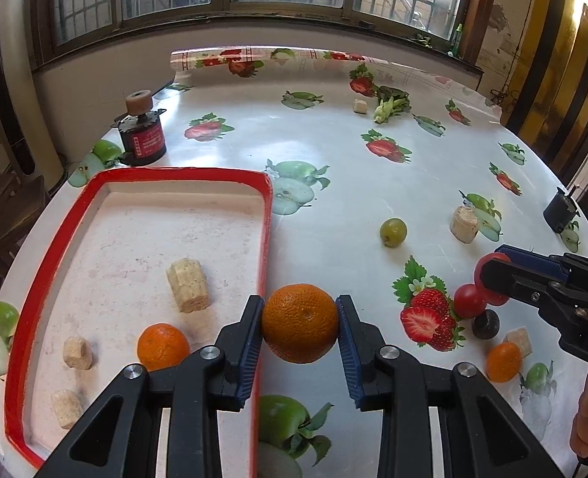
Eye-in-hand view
Report the depth value at pixel [93, 90]. (in millimetres) A rough figure will do. -> 1067 mm.
does pixel [347, 121] sit further than 800 mm away from the lens
(yes/no) -> No.
Pixel [283, 413] and pixel [219, 205]: which of them is farther from the lens? -> Pixel [219, 205].
Compared to pixel [329, 442], how much farther from the lens is pixel [359, 197]? (in millimetres) A rough figure will do. -> 147 mm.
Can you estimate how far pixel [93, 90] is from pixel [329, 442]? (in millimetres) A rough figure will do. -> 1876 mm.
